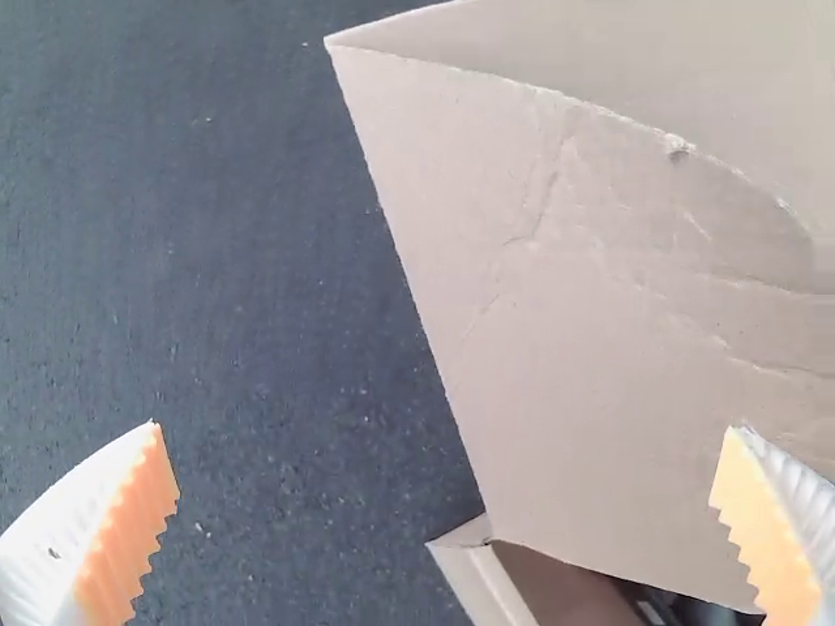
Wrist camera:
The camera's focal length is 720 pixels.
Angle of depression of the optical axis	70 deg
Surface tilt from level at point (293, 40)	0 deg
